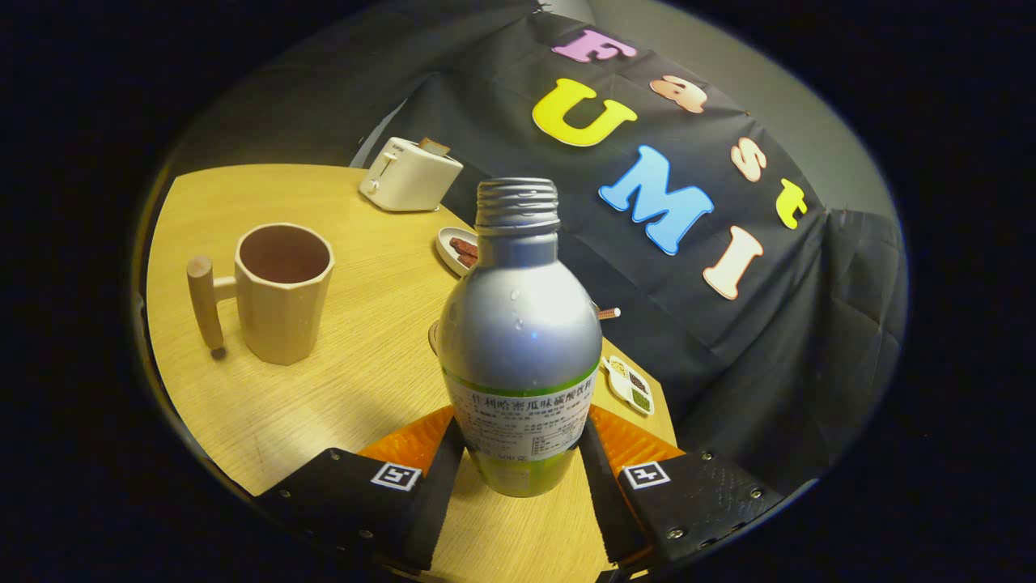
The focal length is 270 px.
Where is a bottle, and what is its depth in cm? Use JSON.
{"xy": [518, 339], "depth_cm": 7.8}
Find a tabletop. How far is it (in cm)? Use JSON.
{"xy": [323, 388], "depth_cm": 18.1}
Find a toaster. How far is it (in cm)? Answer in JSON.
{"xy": [408, 175], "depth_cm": 49.8}
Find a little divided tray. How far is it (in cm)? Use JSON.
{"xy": [630, 380], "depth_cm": 50.6}
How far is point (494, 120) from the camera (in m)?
0.705
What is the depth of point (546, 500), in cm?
19.9
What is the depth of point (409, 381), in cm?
24.8
